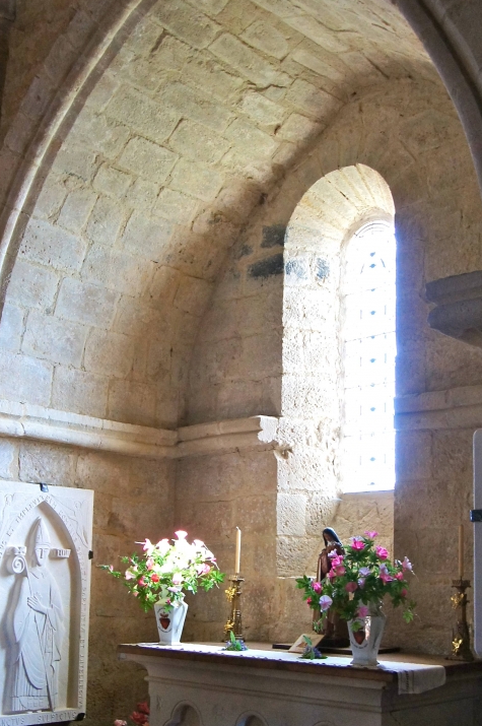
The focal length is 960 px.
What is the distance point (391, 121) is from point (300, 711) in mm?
3446

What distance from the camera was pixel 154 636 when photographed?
663 cm

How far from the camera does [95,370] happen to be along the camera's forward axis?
6482 mm

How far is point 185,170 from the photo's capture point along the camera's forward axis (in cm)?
632

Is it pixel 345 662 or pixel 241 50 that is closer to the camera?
pixel 345 662

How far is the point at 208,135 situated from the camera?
20.3ft

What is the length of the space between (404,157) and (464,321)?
8.20 ft

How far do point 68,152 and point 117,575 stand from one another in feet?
8.41

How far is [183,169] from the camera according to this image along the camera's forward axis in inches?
248

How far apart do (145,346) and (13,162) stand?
159 centimetres

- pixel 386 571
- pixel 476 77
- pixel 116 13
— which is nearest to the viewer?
pixel 476 77

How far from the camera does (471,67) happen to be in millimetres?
3656

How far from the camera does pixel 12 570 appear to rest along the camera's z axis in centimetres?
565

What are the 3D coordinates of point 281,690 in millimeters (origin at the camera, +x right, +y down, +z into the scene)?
(196, 1584, 4554)

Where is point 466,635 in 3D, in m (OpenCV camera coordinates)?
(1.10, 1.33, 4.62)

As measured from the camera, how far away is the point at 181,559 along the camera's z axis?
555cm

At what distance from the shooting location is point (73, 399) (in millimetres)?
6311

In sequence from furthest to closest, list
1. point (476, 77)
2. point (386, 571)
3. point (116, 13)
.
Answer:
point (116, 13) → point (386, 571) → point (476, 77)

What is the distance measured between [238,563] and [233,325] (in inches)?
71.3

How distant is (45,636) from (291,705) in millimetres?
1907

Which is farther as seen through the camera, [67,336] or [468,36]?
[67,336]

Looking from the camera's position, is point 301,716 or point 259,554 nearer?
point 301,716

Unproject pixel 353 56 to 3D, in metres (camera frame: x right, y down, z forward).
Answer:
(0.66, -1.79, 5.71)
